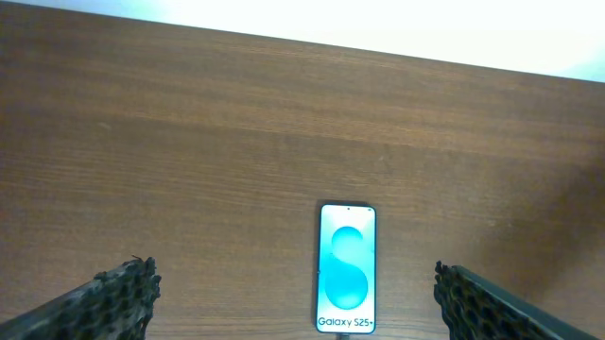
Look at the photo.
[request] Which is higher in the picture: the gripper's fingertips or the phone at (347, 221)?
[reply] the phone at (347, 221)
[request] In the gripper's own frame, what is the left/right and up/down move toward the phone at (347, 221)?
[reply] right by 5.8 cm; down by 16.6 cm
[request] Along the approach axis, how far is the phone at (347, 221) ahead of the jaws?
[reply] around 26.3 cm
